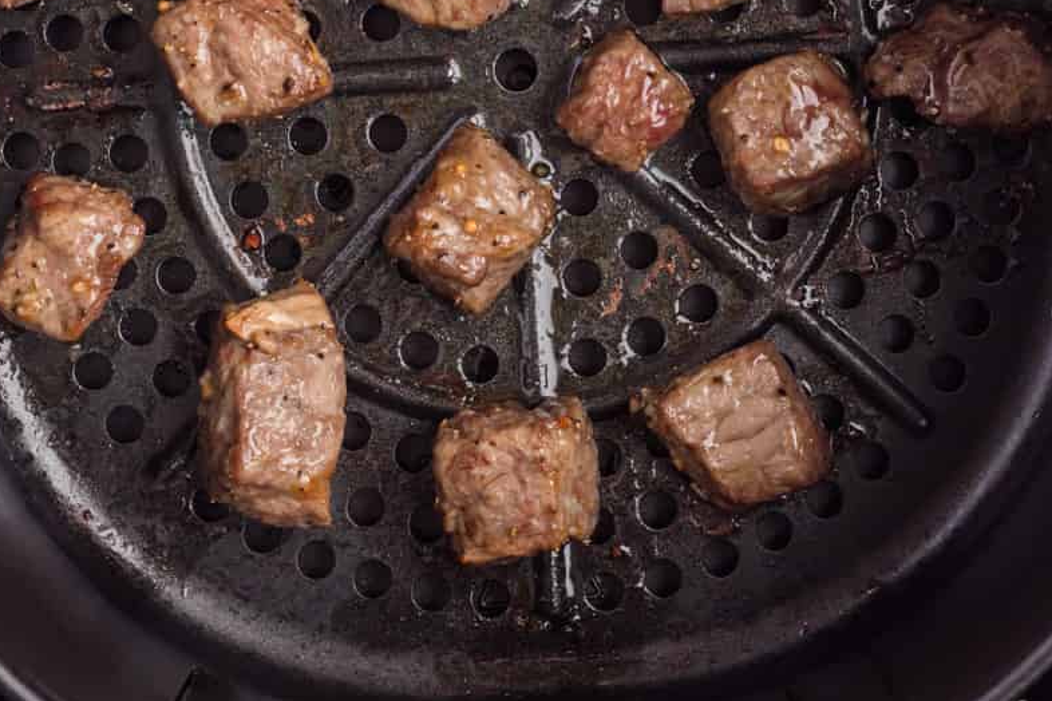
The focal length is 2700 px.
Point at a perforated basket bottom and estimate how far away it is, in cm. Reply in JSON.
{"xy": [613, 254], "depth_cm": 45.0}
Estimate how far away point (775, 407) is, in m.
0.434
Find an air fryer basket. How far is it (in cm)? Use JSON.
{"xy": [880, 303], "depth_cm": 44.9}
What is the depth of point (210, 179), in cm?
45.0
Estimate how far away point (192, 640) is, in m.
0.446
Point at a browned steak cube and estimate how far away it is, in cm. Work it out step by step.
Location: (273, 408)
Edge pixels: (267, 522), (283, 290)
Apparent span = √((283 − 267)² + (522 − 290)²) = 233 px
True span ≈ 3.7 cm
Distance from the camera = focal length × true span / apparent span = 2700 × 3.7 / 233 = 42.9 cm
